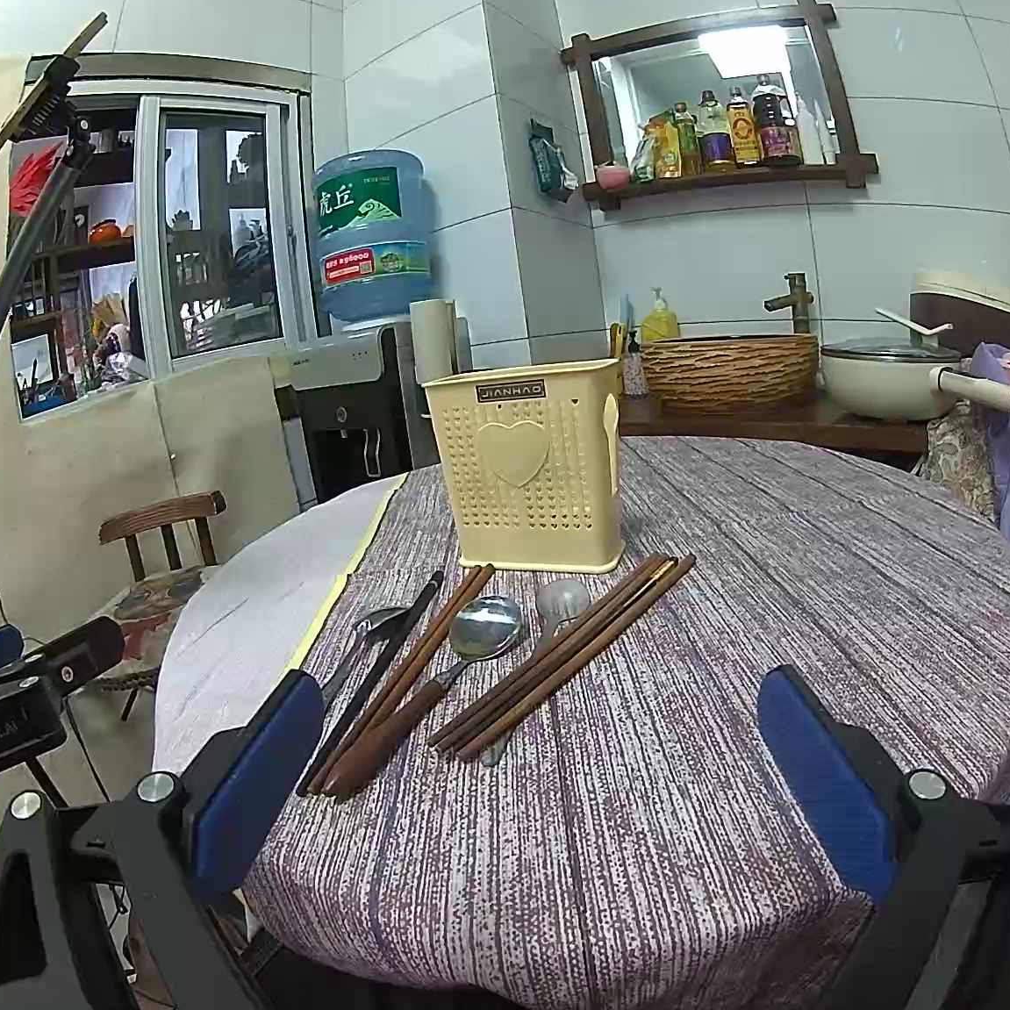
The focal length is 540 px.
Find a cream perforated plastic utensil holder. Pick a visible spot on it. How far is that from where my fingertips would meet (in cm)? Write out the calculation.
Where the fingertips would meet: pixel (541, 666), depth: about 12.9 cm
Cream perforated plastic utensil holder: pixel (529, 439), depth: about 38.6 cm
Forward = object depth - fingertip depth = 38.6 - 12.9 = 25.7 cm
Right of the fingertips: about -0.7 cm
Down from the fingertips: about -9.3 cm
Straight-line distance = sqrt(forward^2 + right^2 + down^2) = sqrt(25.7^2 + (-0.7)^2 + (-9.3)^2) = 27.3 cm
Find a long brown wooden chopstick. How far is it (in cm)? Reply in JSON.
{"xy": [670, 573], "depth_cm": 38.3}
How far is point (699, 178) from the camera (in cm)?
107.2
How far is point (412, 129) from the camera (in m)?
1.058
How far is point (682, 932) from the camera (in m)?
0.135
